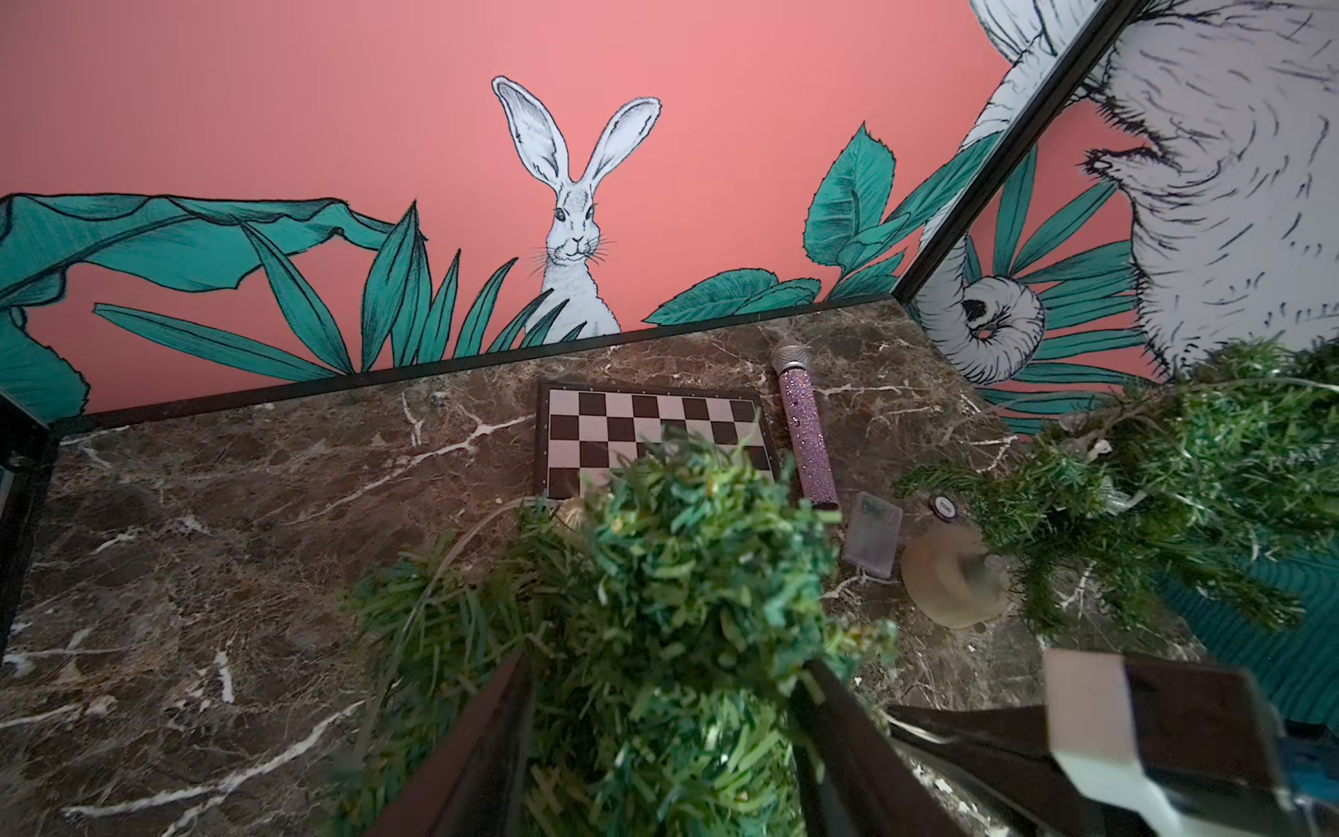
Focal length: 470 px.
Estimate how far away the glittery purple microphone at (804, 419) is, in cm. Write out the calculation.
Actual span ≈ 22.2 cm
Endpoints: (787, 345), (825, 508)
Apparent span = √((825 − 787)² + (508 − 345)²) = 167 px
Distance = focal length × actual span / apparent span = 470 × 22.2 / 167 = 62.5 cm
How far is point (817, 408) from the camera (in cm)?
66.5
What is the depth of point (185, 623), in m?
0.372
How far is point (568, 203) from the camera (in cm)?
51.5
